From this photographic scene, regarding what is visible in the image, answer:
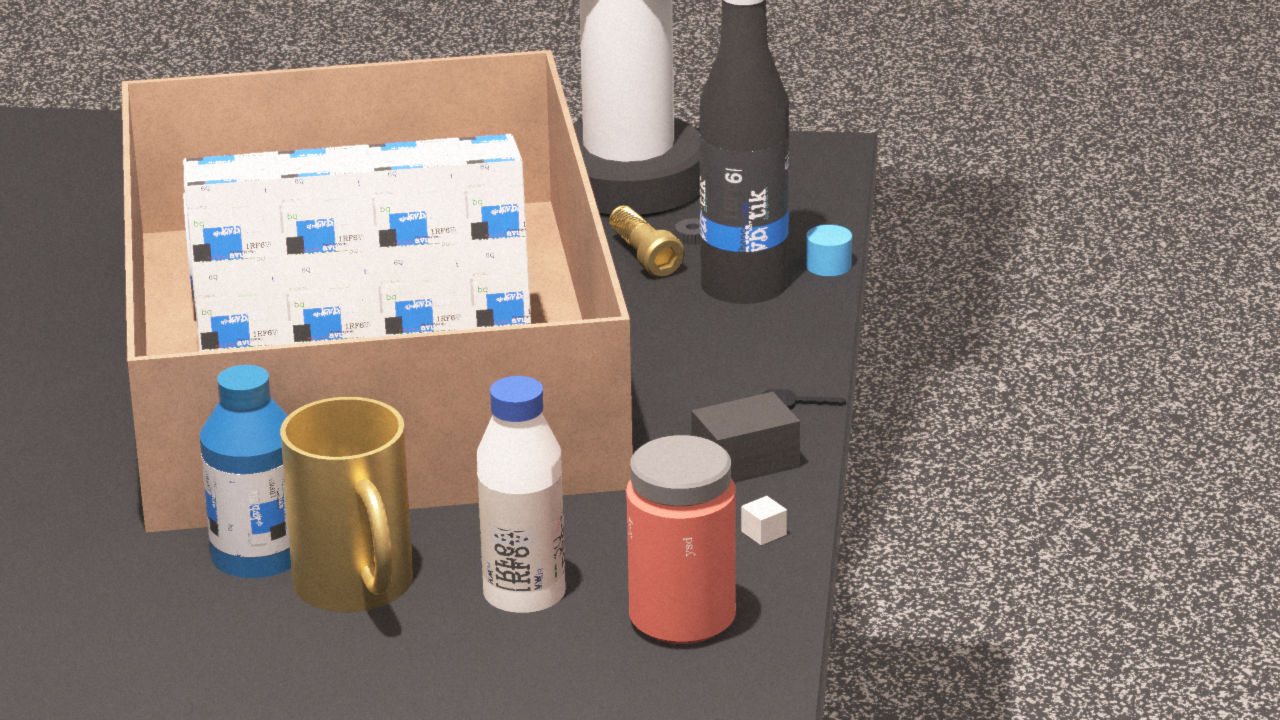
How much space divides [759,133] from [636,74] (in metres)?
0.174

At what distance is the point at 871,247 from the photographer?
386.0 cm

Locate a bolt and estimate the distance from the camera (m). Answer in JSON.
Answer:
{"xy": [648, 242], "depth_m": 2.313}

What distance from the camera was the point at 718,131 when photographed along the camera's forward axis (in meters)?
2.234

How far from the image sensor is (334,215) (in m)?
2.126

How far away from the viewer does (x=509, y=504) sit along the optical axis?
1931mm

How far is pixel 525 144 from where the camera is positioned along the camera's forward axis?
2399 millimetres

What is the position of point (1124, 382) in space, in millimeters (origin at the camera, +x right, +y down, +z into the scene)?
(516, 24, 3581)

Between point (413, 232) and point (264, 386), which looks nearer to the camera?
point (264, 386)

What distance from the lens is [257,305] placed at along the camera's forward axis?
213.8cm

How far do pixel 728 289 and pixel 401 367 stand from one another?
0.341 metres

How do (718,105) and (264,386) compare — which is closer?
(264,386)

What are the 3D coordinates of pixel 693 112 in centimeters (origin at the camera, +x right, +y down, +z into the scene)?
(6.7, -30.8, 418.3)

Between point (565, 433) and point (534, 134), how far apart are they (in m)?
0.397

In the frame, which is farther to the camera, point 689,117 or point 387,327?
point 689,117

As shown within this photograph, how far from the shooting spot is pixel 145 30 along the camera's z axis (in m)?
4.431

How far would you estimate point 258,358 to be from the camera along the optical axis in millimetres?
2002

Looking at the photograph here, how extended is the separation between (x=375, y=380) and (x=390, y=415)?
0.192 feet

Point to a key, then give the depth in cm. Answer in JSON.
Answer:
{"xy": [794, 399], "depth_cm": 217.0}
